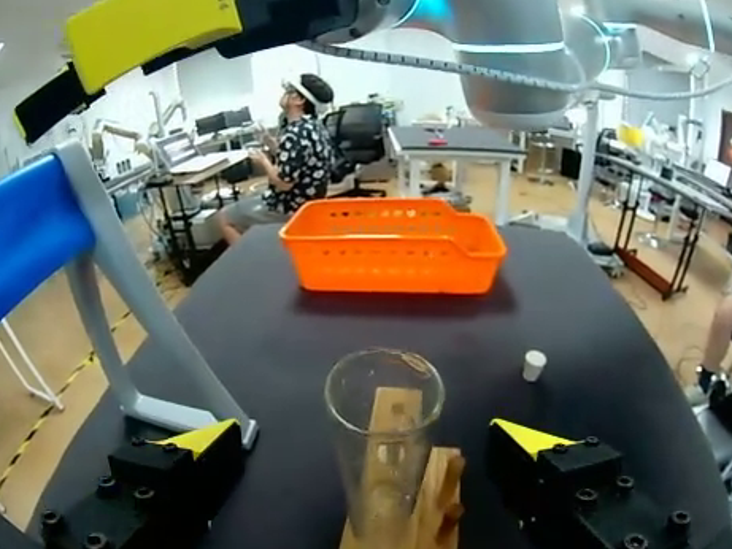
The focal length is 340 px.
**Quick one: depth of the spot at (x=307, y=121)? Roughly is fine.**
Roughly 166 centimeters from the viewpoint.

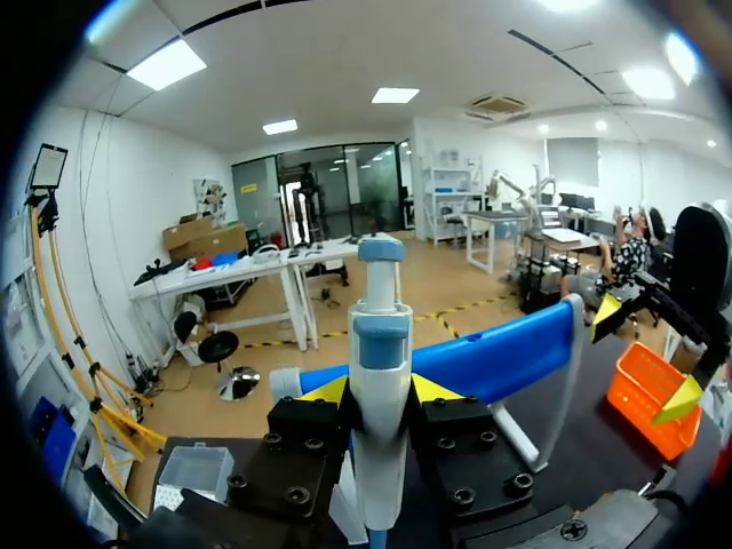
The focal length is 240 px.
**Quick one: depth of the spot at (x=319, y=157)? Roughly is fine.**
Roughly 492 centimeters from the viewpoint.

